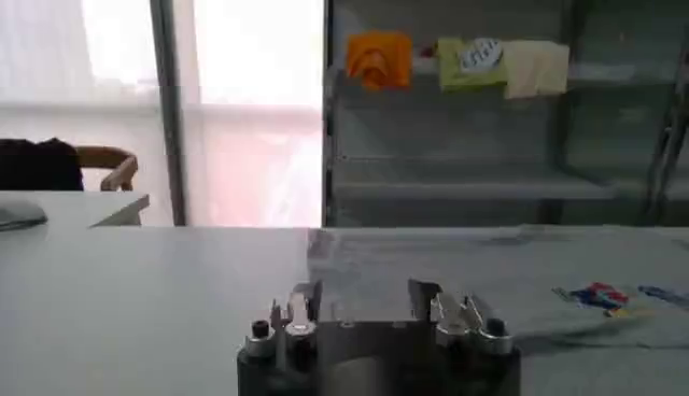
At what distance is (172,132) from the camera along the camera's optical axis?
5.126ft

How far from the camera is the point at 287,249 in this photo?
458 mm

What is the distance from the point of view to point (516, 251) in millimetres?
470

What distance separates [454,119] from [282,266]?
1169 millimetres

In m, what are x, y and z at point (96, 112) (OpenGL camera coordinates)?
(-1.101, 0.398, -1.554)

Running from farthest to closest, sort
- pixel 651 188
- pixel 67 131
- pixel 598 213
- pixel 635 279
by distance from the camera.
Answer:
pixel 67 131 → pixel 598 213 → pixel 651 188 → pixel 635 279

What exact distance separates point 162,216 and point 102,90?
60.2 cm

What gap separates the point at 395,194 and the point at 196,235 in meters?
0.68

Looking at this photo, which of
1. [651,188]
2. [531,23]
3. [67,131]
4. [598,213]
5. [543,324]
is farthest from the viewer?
[67,131]

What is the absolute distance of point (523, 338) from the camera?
0.30 m

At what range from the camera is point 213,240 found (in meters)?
0.48

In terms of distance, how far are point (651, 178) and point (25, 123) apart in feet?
7.77

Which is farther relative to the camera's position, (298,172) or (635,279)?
(298,172)

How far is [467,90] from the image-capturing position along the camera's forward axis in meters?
1.00

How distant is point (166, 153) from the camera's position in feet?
5.21

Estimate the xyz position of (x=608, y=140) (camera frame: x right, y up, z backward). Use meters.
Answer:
(0.864, 0.204, -1.156)

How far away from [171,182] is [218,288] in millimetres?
1431

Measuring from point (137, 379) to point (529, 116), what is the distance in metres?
1.52

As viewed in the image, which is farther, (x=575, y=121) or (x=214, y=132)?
(x=214, y=132)

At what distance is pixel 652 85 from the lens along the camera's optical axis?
1003mm

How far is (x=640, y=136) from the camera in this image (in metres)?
1.05

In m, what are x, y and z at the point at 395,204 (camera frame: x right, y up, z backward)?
(0.202, -0.010, -1.438)

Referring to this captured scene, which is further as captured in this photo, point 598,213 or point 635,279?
point 598,213
